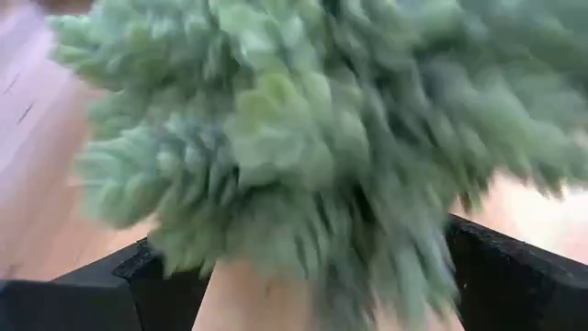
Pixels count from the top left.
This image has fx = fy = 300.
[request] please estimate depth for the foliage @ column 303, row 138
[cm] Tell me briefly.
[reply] The depth of the foliage @ column 303, row 138 is 6.2 centimetres.
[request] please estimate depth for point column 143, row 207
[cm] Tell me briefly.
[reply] The depth of point column 143, row 207 is 6.3 centimetres.
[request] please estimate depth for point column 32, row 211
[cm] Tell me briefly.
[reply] The depth of point column 32, row 211 is 16.5 centimetres.
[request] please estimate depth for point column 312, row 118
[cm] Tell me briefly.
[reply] The depth of point column 312, row 118 is 6.2 centimetres.
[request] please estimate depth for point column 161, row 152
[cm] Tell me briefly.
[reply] The depth of point column 161, row 152 is 6.6 centimetres.
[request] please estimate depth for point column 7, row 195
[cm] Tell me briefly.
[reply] The depth of point column 7, row 195 is 17.2 centimetres.
